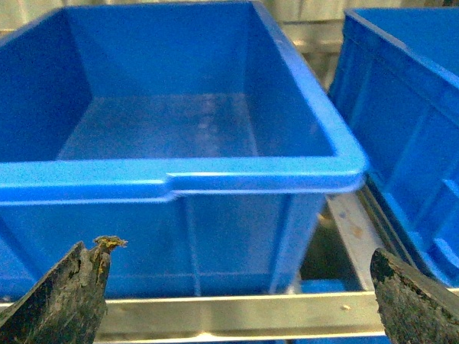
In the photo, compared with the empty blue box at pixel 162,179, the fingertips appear lower.
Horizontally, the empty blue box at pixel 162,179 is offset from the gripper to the left.
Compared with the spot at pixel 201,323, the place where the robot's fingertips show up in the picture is higher.
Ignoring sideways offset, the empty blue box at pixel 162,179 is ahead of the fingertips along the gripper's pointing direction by 63 mm.
